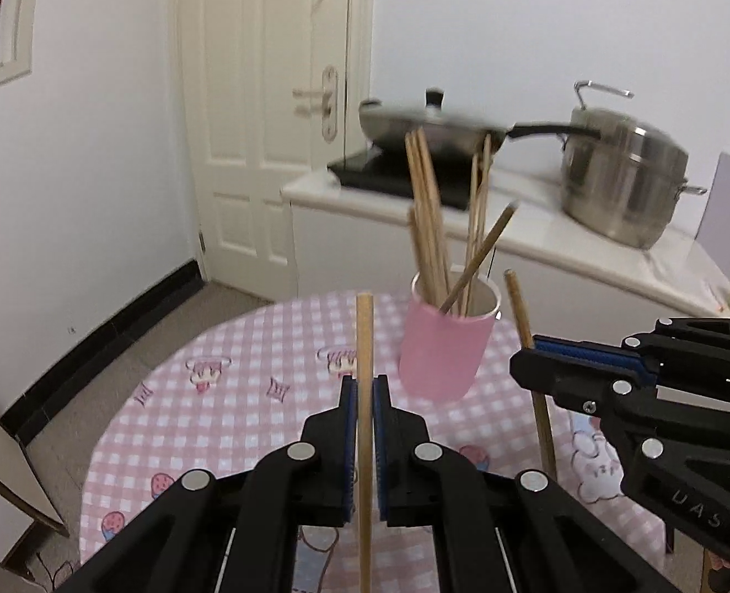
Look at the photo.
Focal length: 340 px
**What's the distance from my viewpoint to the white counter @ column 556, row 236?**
The range from the camera to the white counter @ column 556, row 236 is 0.510 m.

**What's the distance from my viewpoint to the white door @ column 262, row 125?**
The range from the camera to the white door @ column 262, row 125 is 1.111 m.

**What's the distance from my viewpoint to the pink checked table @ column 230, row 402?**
The range from the camera to the pink checked table @ column 230, row 402 is 0.310 m.

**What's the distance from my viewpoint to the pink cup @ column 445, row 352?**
The range from the camera to the pink cup @ column 445, row 352 is 0.280 m.

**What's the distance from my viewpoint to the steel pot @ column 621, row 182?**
The range from the camera to the steel pot @ column 621, row 182 is 0.459 m.

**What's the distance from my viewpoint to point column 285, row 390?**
The range from the camera to point column 285, row 390 is 0.328 m.

